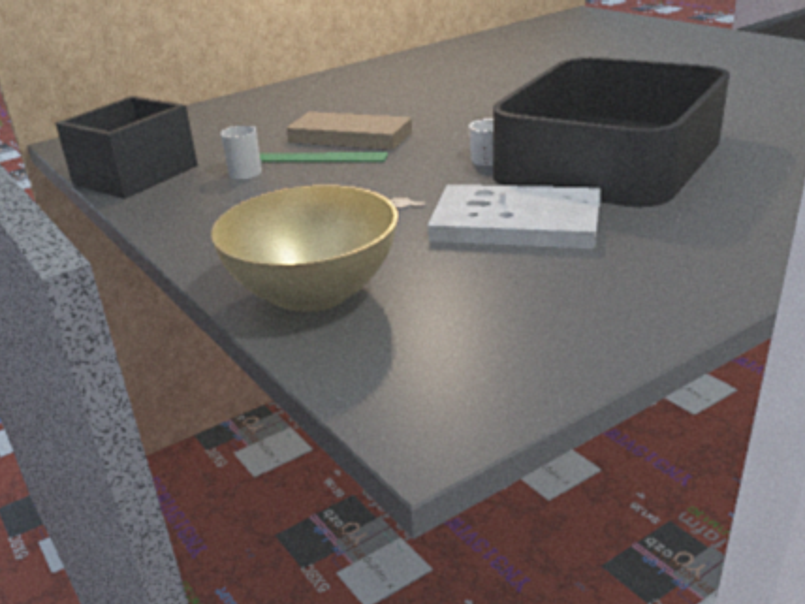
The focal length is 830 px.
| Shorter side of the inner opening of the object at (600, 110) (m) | 0.20 |
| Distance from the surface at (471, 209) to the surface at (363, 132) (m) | 0.30 |
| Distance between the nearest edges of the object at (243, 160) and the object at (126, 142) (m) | 0.06 |
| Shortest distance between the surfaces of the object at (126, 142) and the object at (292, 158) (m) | 0.05 |
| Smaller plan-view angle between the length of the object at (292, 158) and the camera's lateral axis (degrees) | 10 |
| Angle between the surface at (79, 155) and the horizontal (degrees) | 90 |
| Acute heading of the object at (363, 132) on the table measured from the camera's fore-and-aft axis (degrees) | 67 |
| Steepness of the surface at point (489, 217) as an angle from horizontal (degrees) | 2 |
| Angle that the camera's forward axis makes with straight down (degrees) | 60 |
